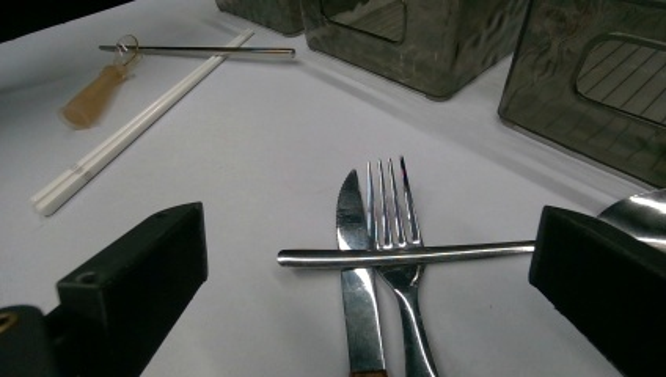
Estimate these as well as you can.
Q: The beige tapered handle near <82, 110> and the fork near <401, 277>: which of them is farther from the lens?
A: The beige tapered handle.
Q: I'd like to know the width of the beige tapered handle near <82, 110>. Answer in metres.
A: 0.021 m.
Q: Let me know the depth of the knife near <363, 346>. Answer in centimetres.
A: 12.7 cm.
